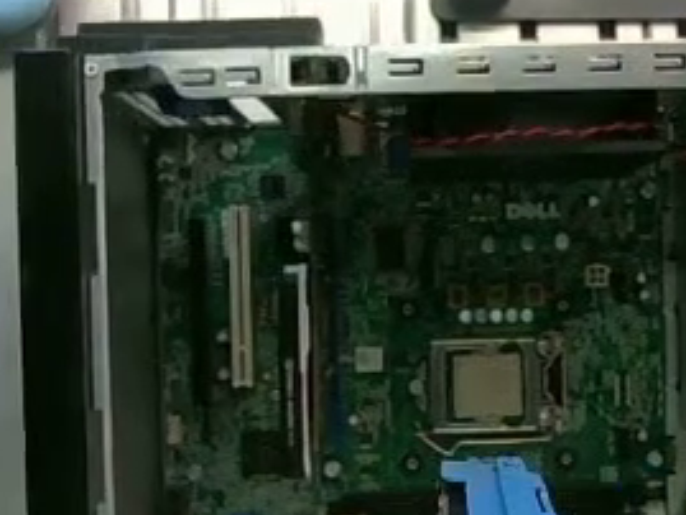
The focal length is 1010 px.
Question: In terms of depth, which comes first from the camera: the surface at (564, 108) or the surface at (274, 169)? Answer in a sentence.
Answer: Pretty sure it's the surface at (564, 108).

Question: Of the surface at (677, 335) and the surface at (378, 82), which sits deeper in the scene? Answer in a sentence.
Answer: The surface at (677, 335) is further.

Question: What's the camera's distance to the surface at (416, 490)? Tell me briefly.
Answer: About 48.2 cm.

